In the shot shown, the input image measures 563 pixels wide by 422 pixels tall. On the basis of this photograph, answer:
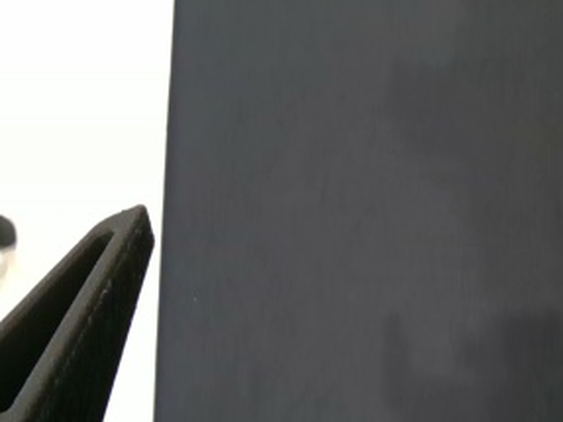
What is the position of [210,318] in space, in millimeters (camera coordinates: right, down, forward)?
(-50, 79, 467)

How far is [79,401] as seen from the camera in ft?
0.29

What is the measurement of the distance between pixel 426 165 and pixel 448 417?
0.17 metres

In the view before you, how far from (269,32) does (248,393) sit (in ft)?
0.86

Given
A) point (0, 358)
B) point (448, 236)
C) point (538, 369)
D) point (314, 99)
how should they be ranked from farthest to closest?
1. point (314, 99)
2. point (448, 236)
3. point (538, 369)
4. point (0, 358)

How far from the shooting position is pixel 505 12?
1.372 feet

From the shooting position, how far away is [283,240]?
1.493ft

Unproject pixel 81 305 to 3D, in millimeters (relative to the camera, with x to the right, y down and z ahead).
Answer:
(-29, 14, 94)

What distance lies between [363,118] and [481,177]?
0.300 ft

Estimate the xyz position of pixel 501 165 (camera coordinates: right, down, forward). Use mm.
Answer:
(144, -30, 407)

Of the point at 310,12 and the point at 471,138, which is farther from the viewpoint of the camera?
the point at 310,12

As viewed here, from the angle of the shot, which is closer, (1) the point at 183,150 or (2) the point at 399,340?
(2) the point at 399,340

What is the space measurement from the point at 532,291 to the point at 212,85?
27.4 cm

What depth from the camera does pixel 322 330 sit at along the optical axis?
43.7 centimetres

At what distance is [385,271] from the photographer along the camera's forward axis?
427 millimetres

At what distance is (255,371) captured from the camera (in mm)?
450

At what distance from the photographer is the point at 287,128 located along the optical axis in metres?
0.46

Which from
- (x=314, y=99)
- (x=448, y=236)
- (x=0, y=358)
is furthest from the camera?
(x=314, y=99)

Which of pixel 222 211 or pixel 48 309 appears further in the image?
pixel 222 211

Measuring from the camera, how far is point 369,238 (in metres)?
0.43

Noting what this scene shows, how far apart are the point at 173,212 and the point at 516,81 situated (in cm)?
26.2

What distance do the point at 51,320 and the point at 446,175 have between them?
356 mm

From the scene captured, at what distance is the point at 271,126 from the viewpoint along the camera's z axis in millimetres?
468
